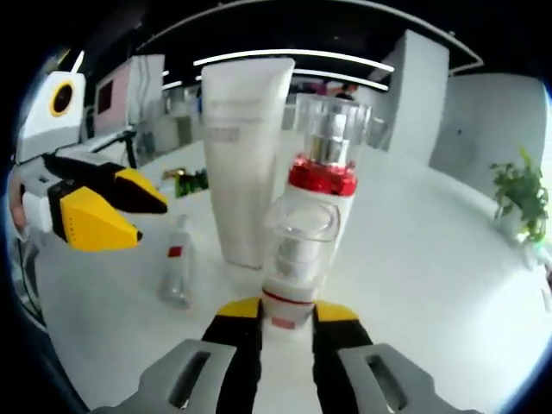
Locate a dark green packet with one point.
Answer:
(191,179)

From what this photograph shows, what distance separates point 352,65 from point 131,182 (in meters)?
5.85

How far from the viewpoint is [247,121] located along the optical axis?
9.1cm

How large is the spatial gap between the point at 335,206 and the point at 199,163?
1.502 ft

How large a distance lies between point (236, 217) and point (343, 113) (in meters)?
0.09

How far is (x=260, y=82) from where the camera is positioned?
7.9 centimetres

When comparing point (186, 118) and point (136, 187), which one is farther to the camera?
point (186, 118)

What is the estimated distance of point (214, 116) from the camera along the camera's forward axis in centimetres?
9.2

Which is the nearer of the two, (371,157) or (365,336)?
(365,336)

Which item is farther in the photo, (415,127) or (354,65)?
(354,65)

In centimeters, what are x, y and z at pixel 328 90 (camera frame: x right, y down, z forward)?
(105.3, -323.3, 386.7)

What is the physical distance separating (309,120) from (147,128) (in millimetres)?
3992

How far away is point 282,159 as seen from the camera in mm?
502

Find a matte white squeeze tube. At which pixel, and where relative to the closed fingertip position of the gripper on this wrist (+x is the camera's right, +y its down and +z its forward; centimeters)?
(241,159), offset (-3.8, -8.8, -2.6)

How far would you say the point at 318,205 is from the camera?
87mm

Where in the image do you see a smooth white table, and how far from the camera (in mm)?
[431,285], 176 mm

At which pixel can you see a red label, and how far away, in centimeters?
[176,252], 15.9 centimeters

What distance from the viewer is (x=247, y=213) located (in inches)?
4.78

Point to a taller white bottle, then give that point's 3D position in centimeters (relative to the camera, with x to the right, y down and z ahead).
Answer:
(322, 179), at (1.7, -1.8, 8.9)

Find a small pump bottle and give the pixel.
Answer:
[297,259]

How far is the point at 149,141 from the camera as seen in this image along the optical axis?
259.9 centimetres

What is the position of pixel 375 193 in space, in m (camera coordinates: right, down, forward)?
(0.199, -0.050, 0.378)

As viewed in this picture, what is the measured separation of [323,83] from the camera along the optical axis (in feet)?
12.33
